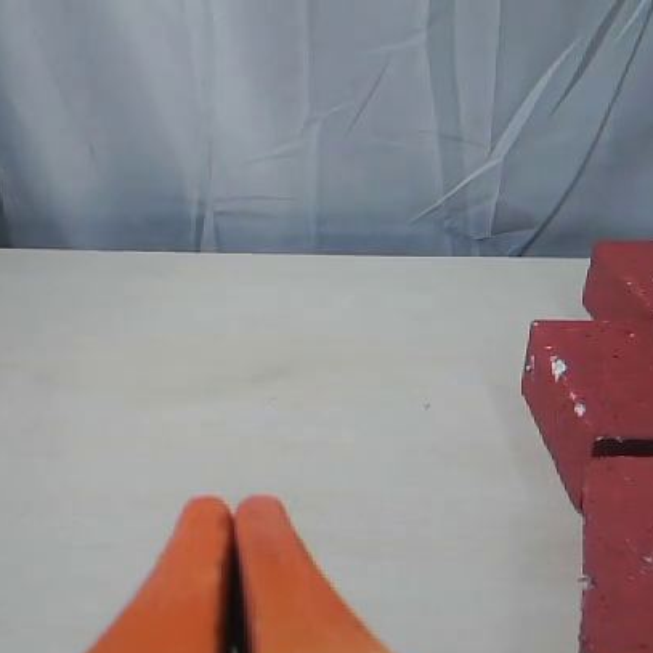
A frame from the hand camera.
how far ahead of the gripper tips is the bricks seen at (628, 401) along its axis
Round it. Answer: about 0.26 m
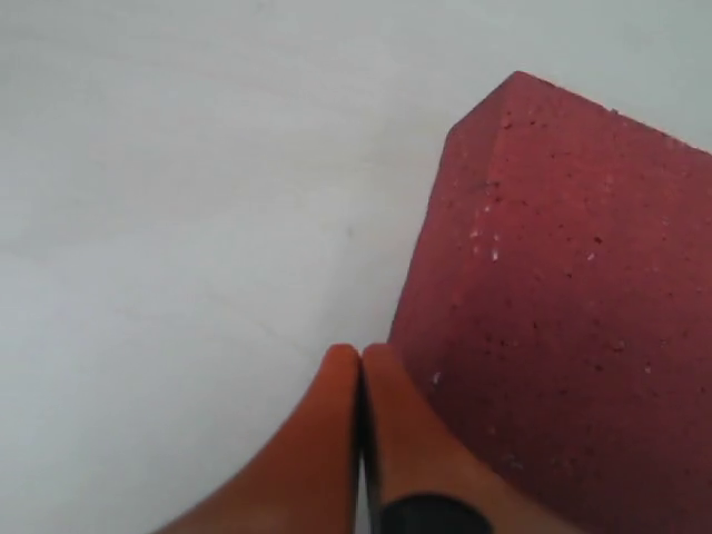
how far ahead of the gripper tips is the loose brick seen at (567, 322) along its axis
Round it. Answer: about 0.02 m
